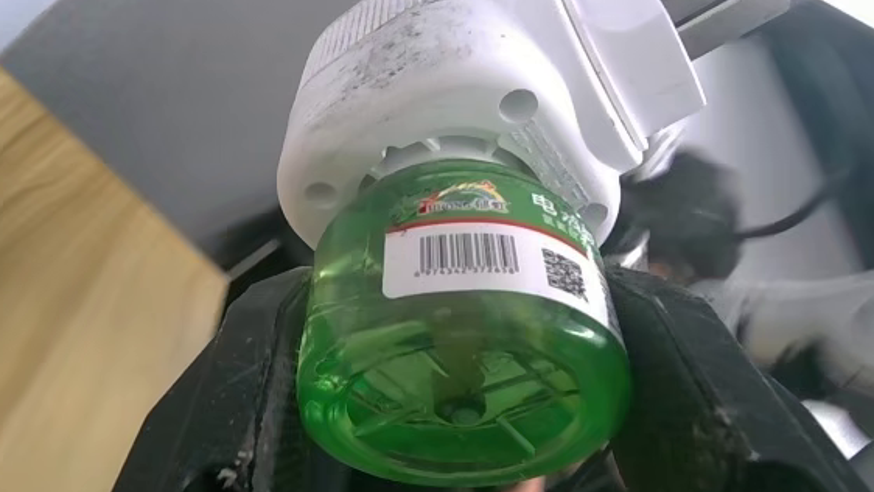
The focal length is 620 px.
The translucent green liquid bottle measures 36 millimetres across.
